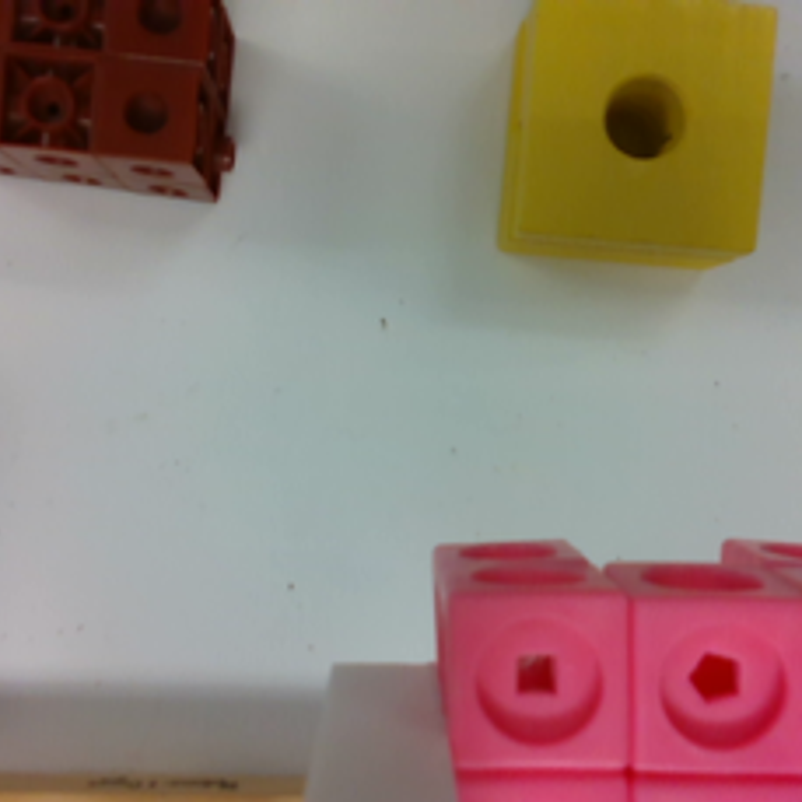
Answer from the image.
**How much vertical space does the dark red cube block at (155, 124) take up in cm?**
In this pose, the height of the dark red cube block at (155, 124) is 3.8cm.

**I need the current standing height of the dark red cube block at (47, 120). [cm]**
The dark red cube block at (47, 120) rises 3.7cm from the table.

